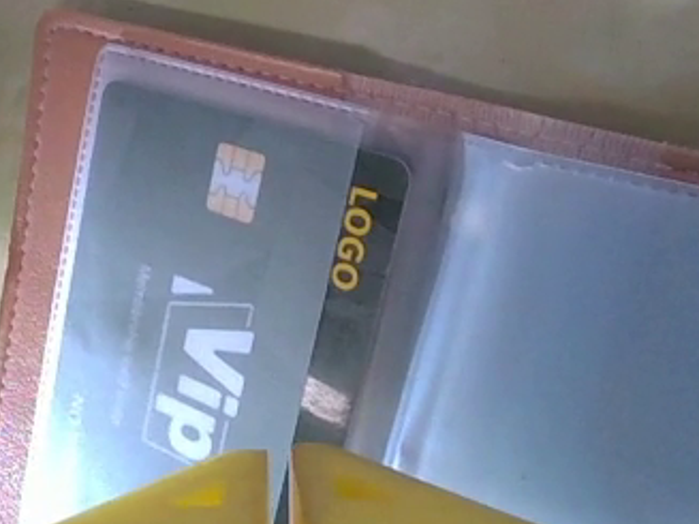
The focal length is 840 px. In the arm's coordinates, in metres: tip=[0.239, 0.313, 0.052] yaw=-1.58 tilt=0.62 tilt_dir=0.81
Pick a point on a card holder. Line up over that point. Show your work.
Card holder: at (663, 351)
Going straight down, the gripper lands at: (381, 402)
Offset right in the image ≈ 0.038 m
Offset up in the image ≈ 0.010 m
Image right, in the arm's axes = (cos(yaw), sin(yaw)) = (cos(-1.58), sin(-1.58)) = (-0.009, -1.000)
Image up, in the arm's axes = (-sin(yaw), cos(yaw)) = (1.000, -0.009)
Move = offset right × image right + offset up × image up = 0.038 × (-0.009, -1.000) + 0.010 × (1.000, -0.009) = (0.010, -0.038) m
Goal = tip + move = (0.239, 0.313) + (0.010, -0.038) = (0.249, 0.275) m
Distance to move = √(0.010² + (-0.038)²) = 0.039 m
Lined up before the move (within 0.02 m)? 0.039 ≥ 0.02, so no
